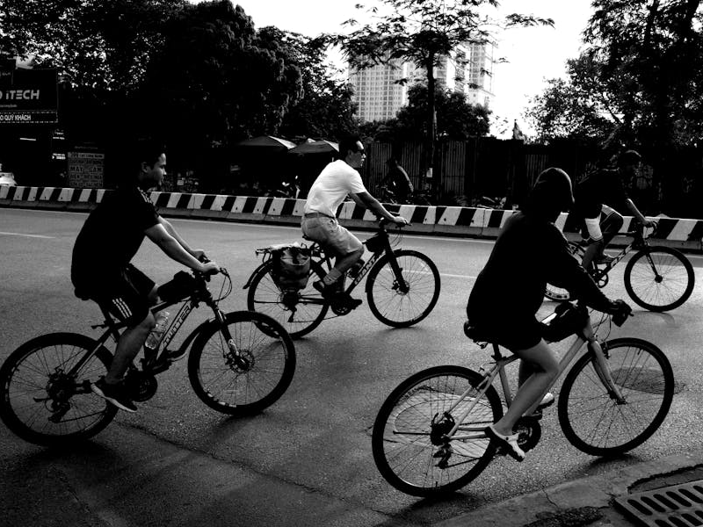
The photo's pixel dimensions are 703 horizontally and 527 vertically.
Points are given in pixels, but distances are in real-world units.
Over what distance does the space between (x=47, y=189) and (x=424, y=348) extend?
19210mm

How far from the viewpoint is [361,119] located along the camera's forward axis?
61255 mm

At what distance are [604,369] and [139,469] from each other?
261 centimetres

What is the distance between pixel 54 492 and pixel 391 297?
3948 mm

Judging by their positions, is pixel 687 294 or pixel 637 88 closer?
pixel 687 294

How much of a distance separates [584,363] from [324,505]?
1.58m

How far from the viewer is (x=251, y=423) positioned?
442 cm

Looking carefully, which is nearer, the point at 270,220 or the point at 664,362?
the point at 664,362

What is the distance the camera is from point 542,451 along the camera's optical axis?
3.94m

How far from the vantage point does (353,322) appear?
700 centimetres

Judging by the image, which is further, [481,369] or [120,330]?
[120,330]

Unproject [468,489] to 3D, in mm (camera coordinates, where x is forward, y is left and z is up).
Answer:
(3537, -616, -1188)

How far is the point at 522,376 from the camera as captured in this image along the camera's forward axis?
142 inches

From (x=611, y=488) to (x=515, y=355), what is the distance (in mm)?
834

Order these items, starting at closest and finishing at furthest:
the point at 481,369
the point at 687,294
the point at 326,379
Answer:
1. the point at 481,369
2. the point at 326,379
3. the point at 687,294

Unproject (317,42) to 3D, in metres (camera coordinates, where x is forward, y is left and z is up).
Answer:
(18.23, 0.90, 5.93)

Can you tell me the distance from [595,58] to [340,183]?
16192mm

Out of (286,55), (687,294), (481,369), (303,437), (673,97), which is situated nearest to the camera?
(481,369)

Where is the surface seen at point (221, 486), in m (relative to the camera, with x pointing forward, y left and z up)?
(3.56, 0.68, -1.16)

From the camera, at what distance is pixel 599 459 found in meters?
3.89

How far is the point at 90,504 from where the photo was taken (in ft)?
11.0

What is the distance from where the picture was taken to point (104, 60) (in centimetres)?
3439

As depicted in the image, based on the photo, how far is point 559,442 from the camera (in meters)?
4.09
